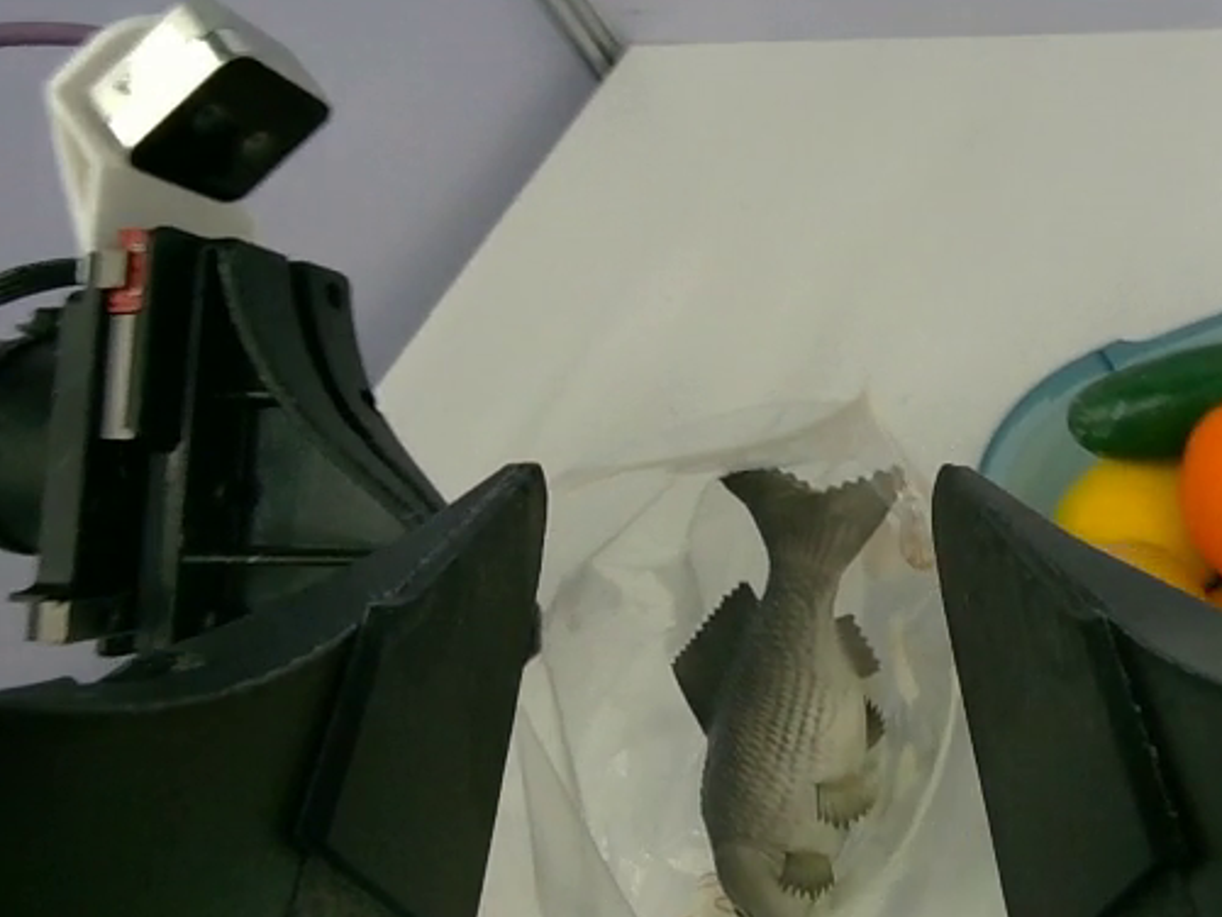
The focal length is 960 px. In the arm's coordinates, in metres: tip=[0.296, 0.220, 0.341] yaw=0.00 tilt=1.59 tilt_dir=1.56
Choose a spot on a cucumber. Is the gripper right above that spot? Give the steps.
Cucumber: pixel (1140, 413)
Where the gripper would land: (1116, 907)
Gap right in the image ≈ 0.065 m
Gap up in the image ≈ 0.151 m
Image right, in the arm's axes = (cos(yaw), sin(yaw)) = (cos(0.00), sin(0.00)) = (1.000, 0.000)
Image up, in the arm's axes = (-sin(yaw), cos(yaw)) = (0.000, 1.000)
Move = gap right × image right + gap up × image up = 0.065 × (1.000, 0.000) + 0.151 × (0.000, 1.000) = (0.065, 0.151) m
Target = tip + move = (0.296, 0.220) + (0.065, 0.151) = (0.361, 0.371) m
Distance to move = √(0.065² + 0.151²) = 0.164 m
Lined up (within 0.02 m)? 0.164 ≥ 0.02, so no
